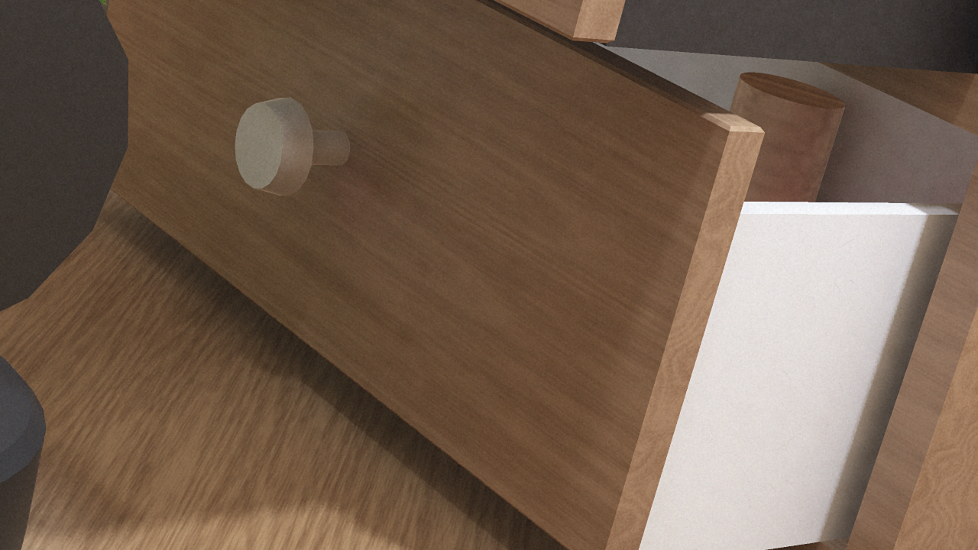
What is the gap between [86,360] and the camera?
23.71 inches

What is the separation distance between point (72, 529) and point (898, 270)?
222 mm

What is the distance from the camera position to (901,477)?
0.55 metres

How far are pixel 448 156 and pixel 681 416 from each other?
100 millimetres

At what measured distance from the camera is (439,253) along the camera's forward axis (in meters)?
0.56

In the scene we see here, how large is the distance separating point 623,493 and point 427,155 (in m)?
0.12

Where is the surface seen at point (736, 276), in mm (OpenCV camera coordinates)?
(60, 0, 507)

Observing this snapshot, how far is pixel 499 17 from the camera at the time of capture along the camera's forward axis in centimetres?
54.3

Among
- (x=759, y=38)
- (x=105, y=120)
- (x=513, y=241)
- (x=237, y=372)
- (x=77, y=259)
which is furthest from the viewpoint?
(x=77, y=259)

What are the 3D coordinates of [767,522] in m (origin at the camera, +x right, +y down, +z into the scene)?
(0.074, 0.066, 0.556)

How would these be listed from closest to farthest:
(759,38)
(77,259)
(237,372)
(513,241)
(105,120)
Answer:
(105,120) → (759,38) → (513,241) → (237,372) → (77,259)

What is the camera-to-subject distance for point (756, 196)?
0.69 meters

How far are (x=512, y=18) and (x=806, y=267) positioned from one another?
9.9 centimetres

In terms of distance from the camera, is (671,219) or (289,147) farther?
(289,147)

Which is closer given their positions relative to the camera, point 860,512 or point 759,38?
point 759,38

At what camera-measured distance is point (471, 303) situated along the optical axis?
21.81 inches

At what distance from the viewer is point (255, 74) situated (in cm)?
63.2

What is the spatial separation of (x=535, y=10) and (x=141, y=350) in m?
0.22

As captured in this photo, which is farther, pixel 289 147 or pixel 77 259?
pixel 77 259

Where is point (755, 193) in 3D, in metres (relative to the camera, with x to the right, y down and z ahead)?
(0.088, -0.027, 0.686)

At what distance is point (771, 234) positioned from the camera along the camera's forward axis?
1.667ft

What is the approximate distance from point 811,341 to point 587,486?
2.76 inches

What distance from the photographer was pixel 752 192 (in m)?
0.69
